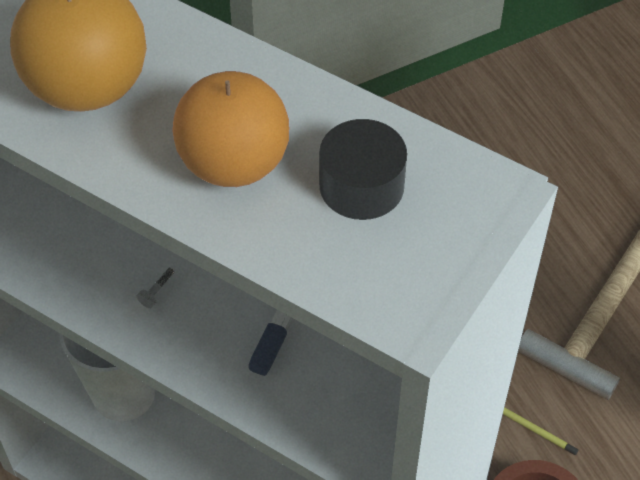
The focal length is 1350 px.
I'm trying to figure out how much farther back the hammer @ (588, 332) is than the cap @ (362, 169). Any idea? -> 2.3 ft.
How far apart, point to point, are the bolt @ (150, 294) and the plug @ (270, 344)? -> 0.3 ft.
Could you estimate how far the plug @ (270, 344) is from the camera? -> 3.2 ft.
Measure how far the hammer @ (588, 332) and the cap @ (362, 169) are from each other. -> 2.5 ft.
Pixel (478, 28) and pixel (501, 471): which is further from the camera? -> Pixel (478, 28).
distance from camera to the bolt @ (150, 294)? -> 3.2 ft.
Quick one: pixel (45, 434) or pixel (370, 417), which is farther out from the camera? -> Pixel (45, 434).
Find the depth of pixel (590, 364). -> 4.7 ft.
